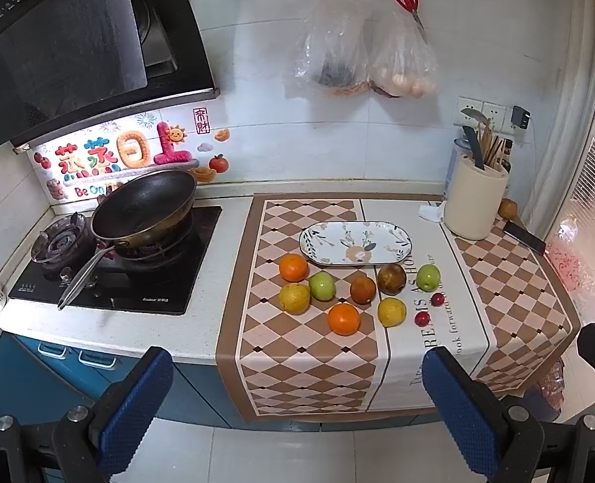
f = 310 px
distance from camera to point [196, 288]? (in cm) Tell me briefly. The z-distance from the camera to point [196, 288] is 67.4cm.
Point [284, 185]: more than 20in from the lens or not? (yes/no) Yes
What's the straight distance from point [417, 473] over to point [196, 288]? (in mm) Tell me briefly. The distance separating point [417, 473] and point [196, 288] is roughly 1117mm.
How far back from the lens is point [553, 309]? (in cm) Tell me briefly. Along the camera's viewing axis, point [553, 309] is 55.5cm out.
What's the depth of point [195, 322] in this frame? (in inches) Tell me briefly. Point [195, 322] is at a depth of 23.7in.
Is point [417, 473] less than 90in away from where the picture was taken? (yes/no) Yes
